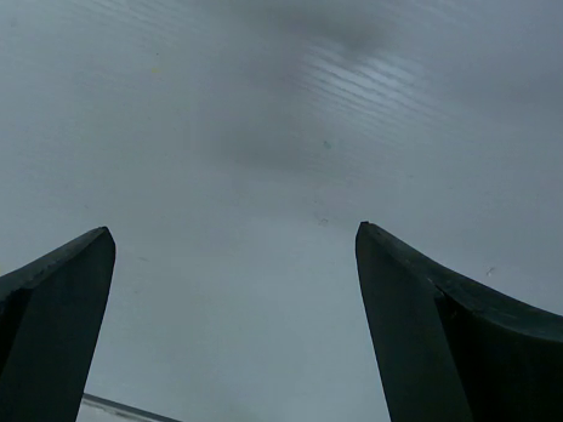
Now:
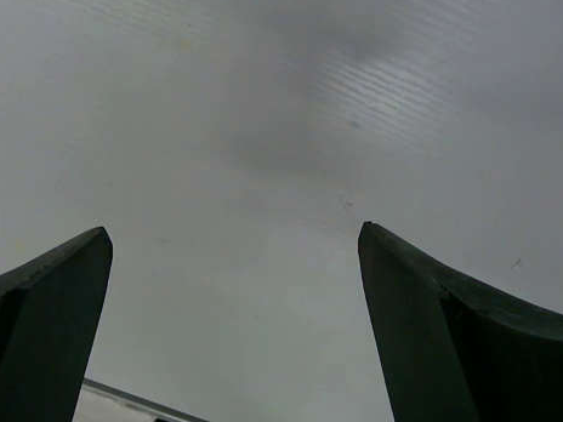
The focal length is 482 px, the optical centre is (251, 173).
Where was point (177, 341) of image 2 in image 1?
[165, 346]
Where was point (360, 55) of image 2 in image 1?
[346, 52]
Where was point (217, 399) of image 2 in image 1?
[208, 402]
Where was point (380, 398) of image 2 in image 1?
[372, 395]
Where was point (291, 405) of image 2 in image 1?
[283, 406]
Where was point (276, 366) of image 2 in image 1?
[266, 368]
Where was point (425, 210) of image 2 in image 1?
[414, 208]
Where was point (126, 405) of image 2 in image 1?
[116, 414]
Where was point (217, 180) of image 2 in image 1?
[201, 183]
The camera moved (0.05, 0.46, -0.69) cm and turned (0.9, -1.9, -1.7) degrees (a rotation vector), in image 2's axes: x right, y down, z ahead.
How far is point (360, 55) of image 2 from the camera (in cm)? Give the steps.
In image 1: (346, 52)
Lens distortion: small
With the camera's turn undone = (346, 52) rotated by (-0.9, 1.9, 1.7) degrees = (366, 62)
Parallax in y = 62 − 55 = 7 px, too small to triangulate
Depth by eye ≈ 19.4 cm
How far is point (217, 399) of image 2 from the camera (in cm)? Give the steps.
In image 1: (208, 402)
Lens distortion: small
With the camera's turn undone = (208, 402) rotated by (-0.9, 1.9, 1.7) degrees = (217, 410)
Parallax in y = 410 − 399 = 11 px
Pixels from centre = 410 − 173 = 237 px
Depth = (focal length × move down − pixels from centre × move ahead) / parallax = (482 × 0.46 − 237 × (-0.69)) / 11 = (221.72 − (-163.53)) / 11 = 385.25 / 11 = 35.0 cm
